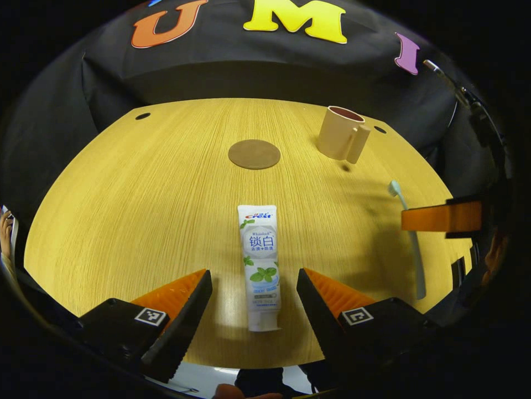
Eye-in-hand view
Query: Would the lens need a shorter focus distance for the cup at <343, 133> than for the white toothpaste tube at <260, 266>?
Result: No.
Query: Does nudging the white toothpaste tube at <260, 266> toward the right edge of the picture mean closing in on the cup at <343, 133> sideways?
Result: Yes.
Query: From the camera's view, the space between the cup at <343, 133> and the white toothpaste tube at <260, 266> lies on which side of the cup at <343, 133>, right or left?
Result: Left.
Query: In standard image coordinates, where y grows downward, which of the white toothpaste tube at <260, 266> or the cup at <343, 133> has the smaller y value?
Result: The cup.
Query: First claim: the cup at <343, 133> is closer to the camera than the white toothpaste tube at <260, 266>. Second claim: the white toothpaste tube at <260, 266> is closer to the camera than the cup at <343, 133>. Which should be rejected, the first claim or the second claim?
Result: The first claim.
